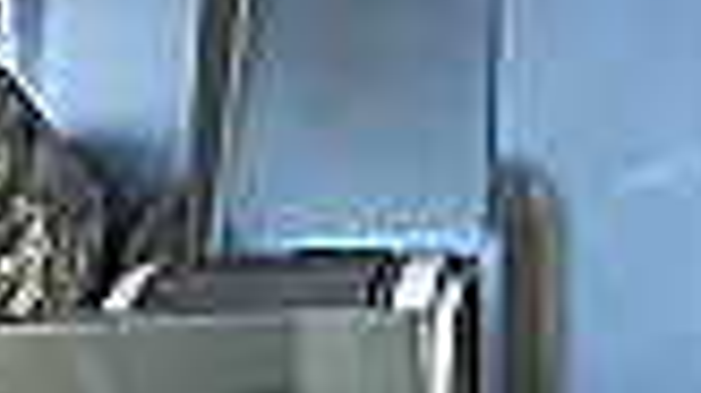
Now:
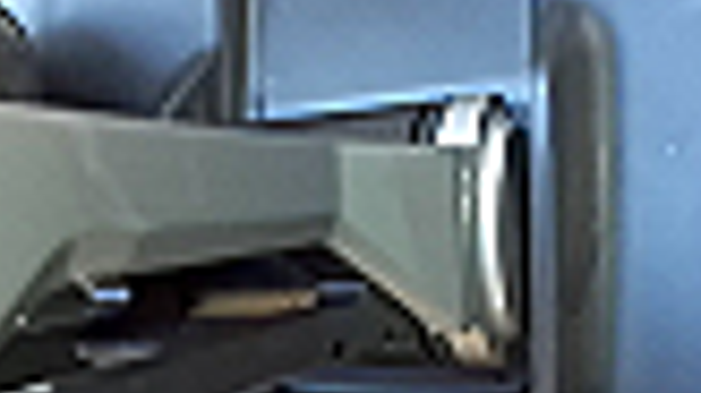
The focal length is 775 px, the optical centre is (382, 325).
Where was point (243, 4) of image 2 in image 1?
[216, 141]
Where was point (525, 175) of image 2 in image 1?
[476, 332]
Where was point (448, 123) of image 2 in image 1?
[406, 283]
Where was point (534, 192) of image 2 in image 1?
[484, 348]
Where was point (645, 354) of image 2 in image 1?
out of view
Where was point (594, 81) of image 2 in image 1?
[543, 247]
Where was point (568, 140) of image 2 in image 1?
[518, 298]
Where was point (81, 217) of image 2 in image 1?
out of view
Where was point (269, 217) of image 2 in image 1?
out of view
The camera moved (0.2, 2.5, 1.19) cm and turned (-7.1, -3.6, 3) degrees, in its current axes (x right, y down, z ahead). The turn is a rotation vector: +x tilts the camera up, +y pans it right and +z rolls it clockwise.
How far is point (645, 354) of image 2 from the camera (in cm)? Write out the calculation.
Match in image 1: out of view, so can't triangulate
Depth by eye ~ 36.6 cm
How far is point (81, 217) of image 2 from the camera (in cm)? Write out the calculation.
Match in image 1: out of view, so can't triangulate
Depth by eye ~ 14.8 cm
